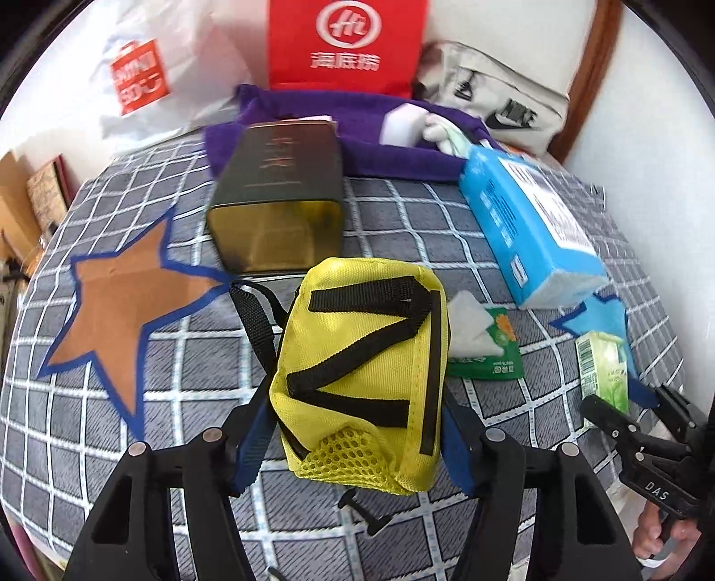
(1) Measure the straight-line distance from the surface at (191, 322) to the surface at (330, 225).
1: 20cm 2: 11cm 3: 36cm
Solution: 2
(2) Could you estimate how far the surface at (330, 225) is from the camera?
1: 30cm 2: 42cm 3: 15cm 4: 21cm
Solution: 3
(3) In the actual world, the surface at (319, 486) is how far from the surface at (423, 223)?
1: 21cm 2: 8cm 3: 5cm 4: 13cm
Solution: 1
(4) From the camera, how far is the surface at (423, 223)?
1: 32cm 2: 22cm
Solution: 2
